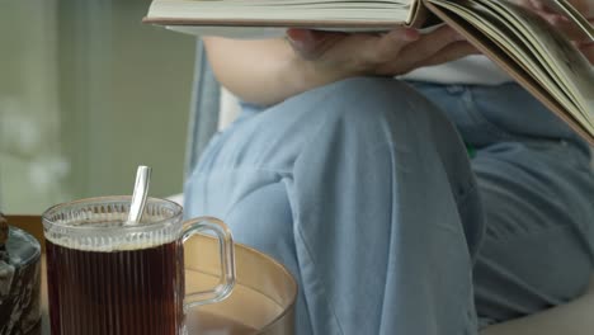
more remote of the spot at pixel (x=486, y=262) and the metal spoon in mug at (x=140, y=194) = spot at pixel (x=486, y=262)
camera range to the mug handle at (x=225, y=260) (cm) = 80.4
